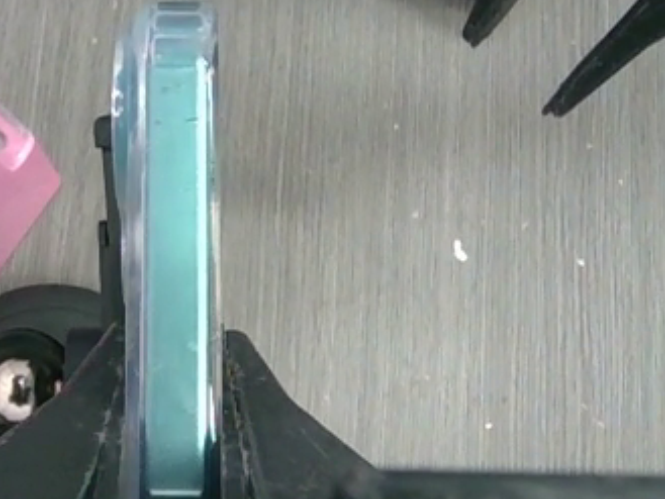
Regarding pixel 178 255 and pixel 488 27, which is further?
pixel 488 27

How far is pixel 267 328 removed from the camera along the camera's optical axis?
0.404 meters

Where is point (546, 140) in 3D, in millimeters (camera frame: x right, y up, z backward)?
(106, 56, -465)

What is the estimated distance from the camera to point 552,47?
47.7cm

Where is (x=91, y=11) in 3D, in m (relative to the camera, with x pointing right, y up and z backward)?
(-0.116, 0.116, -0.409)

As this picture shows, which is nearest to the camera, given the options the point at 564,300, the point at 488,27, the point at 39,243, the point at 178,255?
the point at 178,255

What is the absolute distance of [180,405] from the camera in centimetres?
9.6

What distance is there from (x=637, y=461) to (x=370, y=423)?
0.435 ft

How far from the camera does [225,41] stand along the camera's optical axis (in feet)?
1.396

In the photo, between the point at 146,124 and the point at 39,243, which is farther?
the point at 39,243

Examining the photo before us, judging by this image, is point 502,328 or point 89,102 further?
point 502,328

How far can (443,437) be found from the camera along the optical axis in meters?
0.419

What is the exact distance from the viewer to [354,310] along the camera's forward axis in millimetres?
418

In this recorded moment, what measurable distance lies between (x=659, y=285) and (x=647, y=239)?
0.078 ft

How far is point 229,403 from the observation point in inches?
4.14

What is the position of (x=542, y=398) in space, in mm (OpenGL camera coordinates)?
(97, -71, -437)

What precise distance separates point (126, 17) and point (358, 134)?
12.7 centimetres

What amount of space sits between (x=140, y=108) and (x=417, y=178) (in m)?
0.345

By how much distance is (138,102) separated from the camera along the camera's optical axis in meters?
0.101

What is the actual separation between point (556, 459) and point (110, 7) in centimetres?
30.3

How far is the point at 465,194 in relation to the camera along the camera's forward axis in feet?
1.463

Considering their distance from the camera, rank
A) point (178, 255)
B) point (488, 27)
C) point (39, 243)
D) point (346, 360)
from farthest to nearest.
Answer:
point (346, 360) > point (39, 243) > point (488, 27) > point (178, 255)

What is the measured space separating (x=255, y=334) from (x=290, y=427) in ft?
1.005
